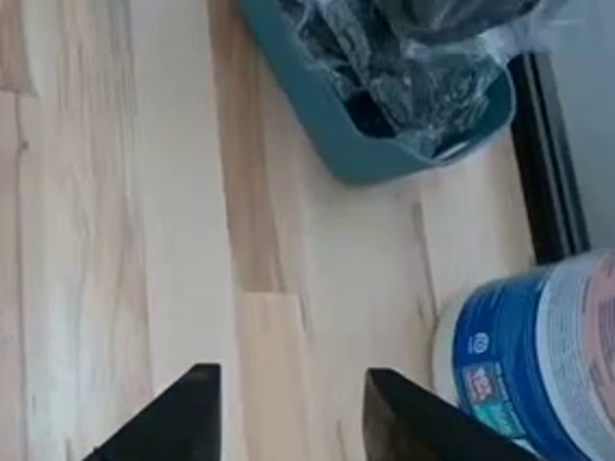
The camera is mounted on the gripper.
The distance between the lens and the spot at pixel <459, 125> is 37.8 cm.
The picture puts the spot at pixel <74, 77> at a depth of 31.5 cm.
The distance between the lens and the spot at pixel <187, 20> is 36.3 cm.
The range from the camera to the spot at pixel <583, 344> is 31.7 cm.
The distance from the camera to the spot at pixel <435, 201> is 43.2 cm.
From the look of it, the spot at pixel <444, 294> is 41.4 cm from the camera.
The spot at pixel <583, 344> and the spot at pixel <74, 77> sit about 25.3 cm from each other.
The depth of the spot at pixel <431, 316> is 40.2 cm.
